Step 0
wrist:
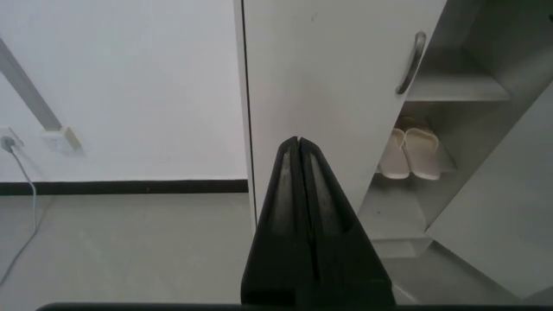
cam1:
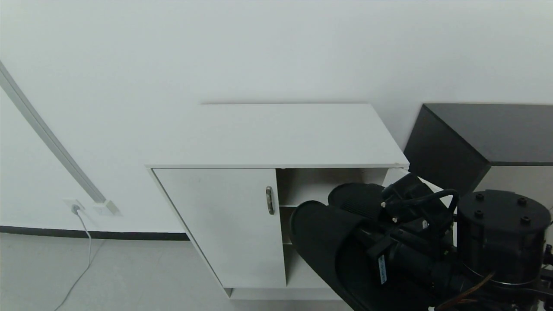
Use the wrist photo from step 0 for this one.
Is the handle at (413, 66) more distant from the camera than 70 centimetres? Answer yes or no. no
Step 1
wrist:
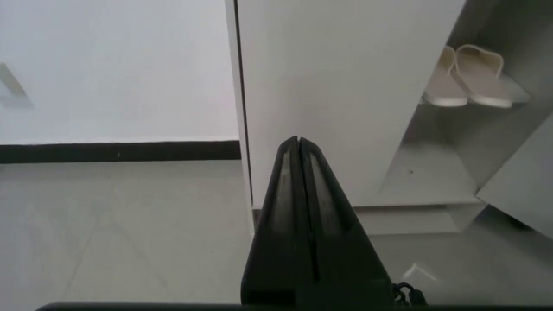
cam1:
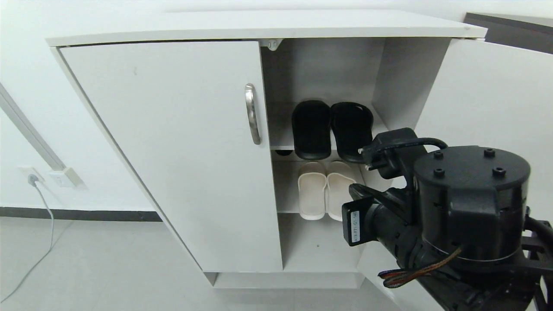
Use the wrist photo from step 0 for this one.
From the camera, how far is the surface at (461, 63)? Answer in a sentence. The surface at (461, 63) sits 57 centimetres from the camera.
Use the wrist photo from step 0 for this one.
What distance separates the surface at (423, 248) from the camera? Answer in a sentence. The distance between the lens and the surface at (423, 248) is 80 centimetres.
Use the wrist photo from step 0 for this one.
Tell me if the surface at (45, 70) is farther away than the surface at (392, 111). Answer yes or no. yes
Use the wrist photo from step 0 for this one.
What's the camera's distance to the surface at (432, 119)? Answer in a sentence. Seen from the camera, the surface at (432, 119) lies at a depth of 74 centimetres.
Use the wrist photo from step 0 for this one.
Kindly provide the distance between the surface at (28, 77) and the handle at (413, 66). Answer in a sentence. Taking depth into account, the surface at (28, 77) and the handle at (413, 66) are 82 centimetres apart.
